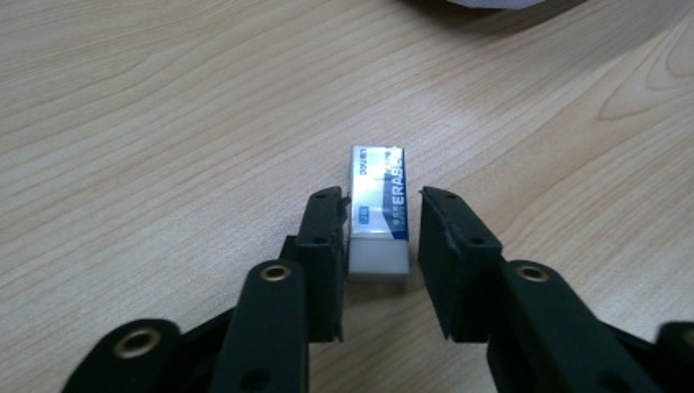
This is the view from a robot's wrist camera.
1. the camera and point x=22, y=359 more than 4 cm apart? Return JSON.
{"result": true}
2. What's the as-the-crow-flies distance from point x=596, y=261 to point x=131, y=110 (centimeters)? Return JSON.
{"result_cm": 17.4}
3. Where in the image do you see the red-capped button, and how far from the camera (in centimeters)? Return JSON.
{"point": null, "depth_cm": null}
